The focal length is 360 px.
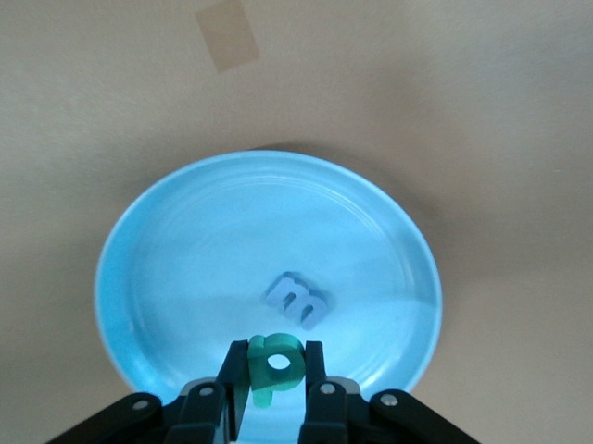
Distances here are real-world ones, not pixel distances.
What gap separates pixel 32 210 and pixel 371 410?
219 mm

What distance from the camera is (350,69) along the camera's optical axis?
0.184 meters

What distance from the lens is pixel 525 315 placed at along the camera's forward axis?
23.2 centimetres

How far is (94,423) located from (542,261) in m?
0.241

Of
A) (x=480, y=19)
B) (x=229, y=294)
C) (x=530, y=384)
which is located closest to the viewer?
(x=480, y=19)

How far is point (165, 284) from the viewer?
0.718 feet

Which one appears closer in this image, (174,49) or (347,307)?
(174,49)

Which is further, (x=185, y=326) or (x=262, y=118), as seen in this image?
(x=185, y=326)

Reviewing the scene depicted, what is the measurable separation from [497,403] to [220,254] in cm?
22.4

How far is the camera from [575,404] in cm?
25.5

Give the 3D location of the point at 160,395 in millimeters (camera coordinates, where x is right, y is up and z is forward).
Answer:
(-91, -111, 233)

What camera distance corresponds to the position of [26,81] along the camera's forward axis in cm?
18.8

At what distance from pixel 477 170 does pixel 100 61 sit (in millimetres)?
211

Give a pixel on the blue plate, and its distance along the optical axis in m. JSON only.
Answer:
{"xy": [185, 240], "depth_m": 0.209}

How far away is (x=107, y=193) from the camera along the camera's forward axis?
20.8 cm

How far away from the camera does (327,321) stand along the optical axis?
22.9 cm

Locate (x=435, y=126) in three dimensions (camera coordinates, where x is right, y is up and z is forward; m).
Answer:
(0.074, 0.054, 0.193)

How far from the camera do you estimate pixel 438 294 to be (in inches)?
7.82
